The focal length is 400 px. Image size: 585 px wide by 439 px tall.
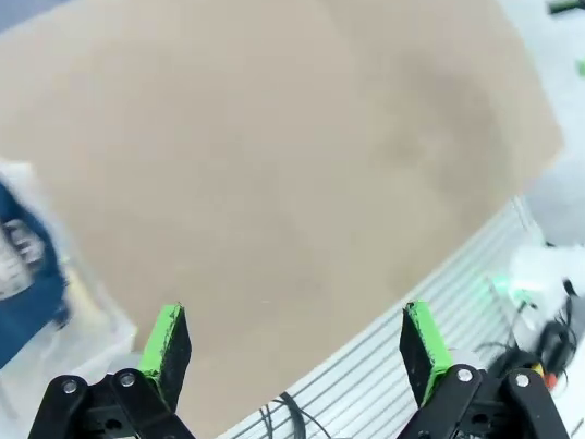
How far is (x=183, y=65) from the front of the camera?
479 millimetres

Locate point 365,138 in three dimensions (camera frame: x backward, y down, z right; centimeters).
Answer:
(-57.1, -12.0, 10.8)

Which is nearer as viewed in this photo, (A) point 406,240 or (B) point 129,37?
(B) point 129,37

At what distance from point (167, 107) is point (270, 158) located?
0.149 meters

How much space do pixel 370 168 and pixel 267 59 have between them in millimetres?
217

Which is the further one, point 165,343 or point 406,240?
point 406,240

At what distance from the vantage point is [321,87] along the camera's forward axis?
0.552m

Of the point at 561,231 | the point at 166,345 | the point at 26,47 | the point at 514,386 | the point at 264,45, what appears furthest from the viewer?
the point at 561,231

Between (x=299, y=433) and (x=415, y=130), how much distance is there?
1.772ft

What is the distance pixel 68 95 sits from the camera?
417 millimetres

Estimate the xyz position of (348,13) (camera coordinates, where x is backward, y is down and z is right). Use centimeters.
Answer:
(-58.7, -33.9, 8.9)

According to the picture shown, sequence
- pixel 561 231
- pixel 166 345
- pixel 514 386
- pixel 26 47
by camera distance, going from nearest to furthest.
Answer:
1. pixel 514 386
2. pixel 166 345
3. pixel 26 47
4. pixel 561 231

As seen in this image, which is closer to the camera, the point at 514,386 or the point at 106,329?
the point at 514,386

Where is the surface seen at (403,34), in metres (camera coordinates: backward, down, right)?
(-0.629, -0.328, 0.195)

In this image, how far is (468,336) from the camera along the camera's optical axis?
0.778m

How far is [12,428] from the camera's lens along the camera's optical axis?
33.9 centimetres

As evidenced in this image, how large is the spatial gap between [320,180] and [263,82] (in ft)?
0.514

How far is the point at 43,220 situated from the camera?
1.294 ft

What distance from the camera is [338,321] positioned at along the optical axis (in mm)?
524

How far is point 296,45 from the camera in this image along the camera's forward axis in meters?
0.544

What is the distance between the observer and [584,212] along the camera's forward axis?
1.323 meters

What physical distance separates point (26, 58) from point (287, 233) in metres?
0.419

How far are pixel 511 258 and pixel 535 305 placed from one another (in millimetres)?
131
